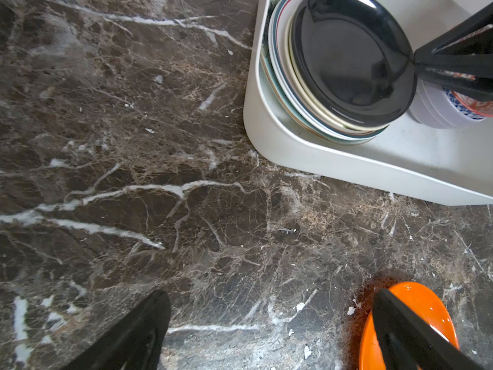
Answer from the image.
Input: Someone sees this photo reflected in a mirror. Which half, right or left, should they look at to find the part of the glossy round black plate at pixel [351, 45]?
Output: left
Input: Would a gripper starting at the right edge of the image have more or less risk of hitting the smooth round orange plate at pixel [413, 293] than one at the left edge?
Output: more
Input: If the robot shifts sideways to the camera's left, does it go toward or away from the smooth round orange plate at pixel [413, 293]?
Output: away from
